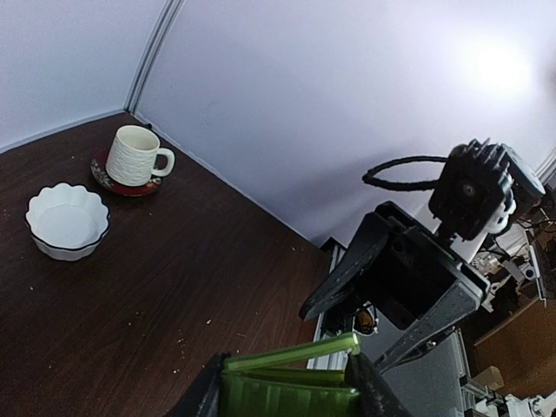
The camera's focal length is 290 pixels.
For this image, determine the depth of pixel (422, 338). Answer in inches. A rough figure will do.
Roughly 6 inches.
Please determine how far apart pixel (314, 251) and pixel (484, 334) are. Answer in inches. A rough figure will do.
Roughly 116 inches.
What is the Euclidean distance between pixel (146, 11) and pixel (479, 129)? Answer in inches. A rough figure will do.
Roughly 34 inches.
depth of pixel (146, 11)
Answer in inches. A rough figure will do.
Roughly 22 inches.
Which one is less deep in the scene, pixel (314, 251) or pixel (484, 334)?
Pixel (314, 251).
Camera-to-pixel (488, 349) range? Answer in inches. A rough figure will do.
Roughly 90 inches.
Estimate how far pixel (282, 297) lies from pixel (422, 338) in the physical scene. Answer in inches. A rough figure will do.
Roughly 17 inches.
Estimate depth: pixel (479, 129). Answer in inches. A rough figure will do.
Roughly 22 inches.
